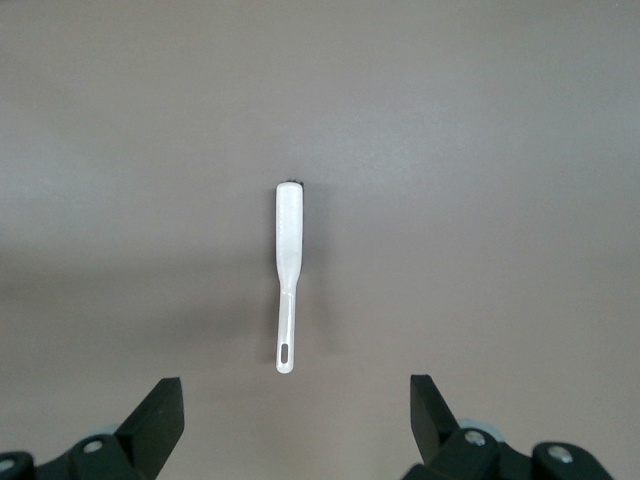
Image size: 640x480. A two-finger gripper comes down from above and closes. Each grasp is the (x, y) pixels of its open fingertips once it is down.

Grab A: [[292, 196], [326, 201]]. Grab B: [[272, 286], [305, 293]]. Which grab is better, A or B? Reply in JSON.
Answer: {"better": "B", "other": "finger_hits_object"}

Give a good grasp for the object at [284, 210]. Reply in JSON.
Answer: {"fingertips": [[271, 271], [308, 271]]}

